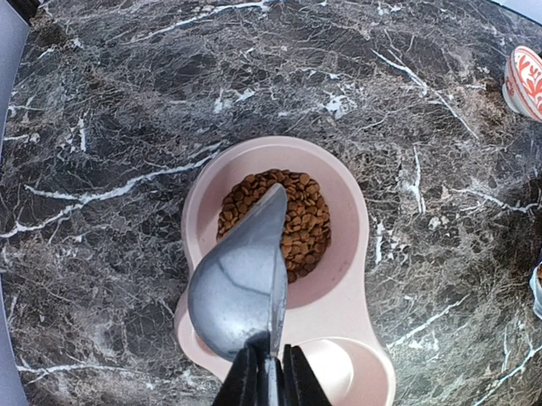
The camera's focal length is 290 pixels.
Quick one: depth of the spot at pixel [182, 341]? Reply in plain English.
Looks like 0.193 metres.
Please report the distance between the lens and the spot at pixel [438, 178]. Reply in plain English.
I'd say 0.274 metres.
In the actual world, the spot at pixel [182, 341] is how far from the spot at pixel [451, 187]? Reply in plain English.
Somewhere around 0.304 metres.
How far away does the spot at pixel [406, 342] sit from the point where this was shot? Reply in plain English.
It's about 0.252 metres away.
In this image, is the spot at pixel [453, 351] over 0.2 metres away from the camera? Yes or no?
Yes.
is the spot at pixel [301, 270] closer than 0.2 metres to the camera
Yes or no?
No.
